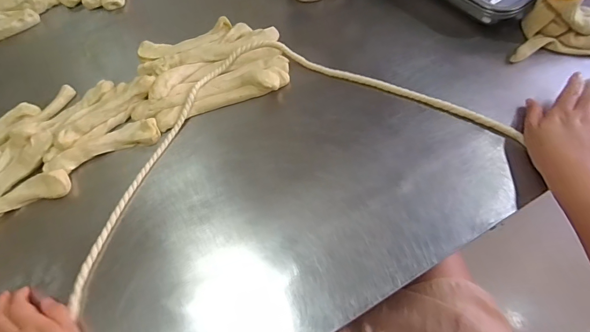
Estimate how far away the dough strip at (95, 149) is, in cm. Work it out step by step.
Opposite edges: (43, 168), (158, 127)
Actual span ≈ 18.2 cm
Span in pixels = √((158 - 43)² + (168 - 127)²) = 122 px
Focal length ≈ 370 px
Depth = focal length · actual span / span in pixels = 370 · 18.2 / 122 = 55.2 cm
